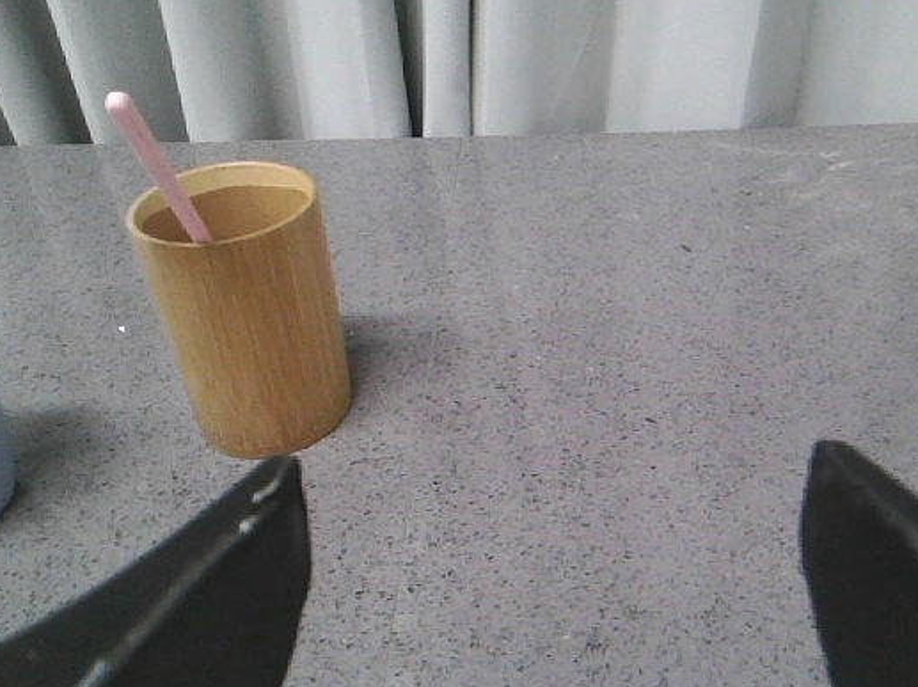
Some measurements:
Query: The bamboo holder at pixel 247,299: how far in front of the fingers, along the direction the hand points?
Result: 26.2 cm
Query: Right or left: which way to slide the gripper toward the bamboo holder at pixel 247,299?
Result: left
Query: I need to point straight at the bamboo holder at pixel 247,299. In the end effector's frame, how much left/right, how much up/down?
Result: 14.0 cm left, then 7.6 cm down
